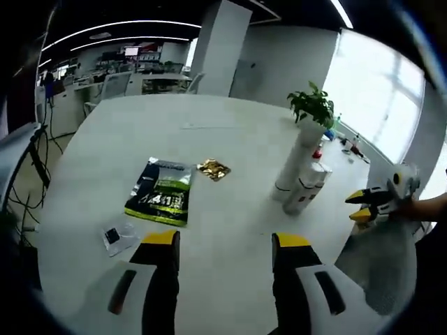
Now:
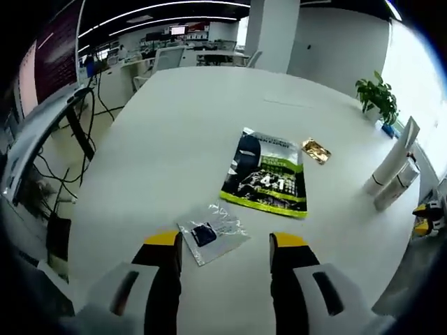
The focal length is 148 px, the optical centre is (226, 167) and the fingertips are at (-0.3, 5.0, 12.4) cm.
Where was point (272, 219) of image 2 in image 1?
[160, 227]
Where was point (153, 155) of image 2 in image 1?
[87, 183]
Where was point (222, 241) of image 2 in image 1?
[123, 241]
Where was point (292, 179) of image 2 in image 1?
[179, 196]
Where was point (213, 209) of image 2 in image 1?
[119, 220]
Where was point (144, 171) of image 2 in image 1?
[82, 195]
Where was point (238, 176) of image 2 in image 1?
[138, 196]
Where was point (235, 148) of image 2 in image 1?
[139, 175]
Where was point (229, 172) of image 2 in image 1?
[132, 193]
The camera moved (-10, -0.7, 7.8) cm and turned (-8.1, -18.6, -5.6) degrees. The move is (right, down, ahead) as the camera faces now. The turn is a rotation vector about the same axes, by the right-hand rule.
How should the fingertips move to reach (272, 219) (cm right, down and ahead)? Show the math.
Match in image 1: (160, 227)
Lens distortion: too large to triangulate
Depth by eye ≈ 16.8 cm
Right of the camera ≈ 5.7 cm
Down from the camera ≈ 6.4 cm
Offset = (right, down, depth) - fingertips = (5.7, 6.4, 16.8) - (-0.3, 5.0, 12.4) = (6.0, 1.4, 4.4) cm
Would closing now pinch that exact spot? no
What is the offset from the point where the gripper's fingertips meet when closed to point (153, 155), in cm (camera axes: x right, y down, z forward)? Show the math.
Match in image 1: (87, 183)
Lens distortion: too large to triangulate
Depth by eye ≈ 22.3 cm
Right of the camera ≈ -12.0 cm
Down from the camera ≈ -1.9 cm
Offset = (right, down, depth) - fingertips = (-12.0, -1.9, 22.3) - (-0.3, 5.0, 12.4) = (-11.7, -6.9, 9.9) cm
Would closing now pinch that exact spot? no
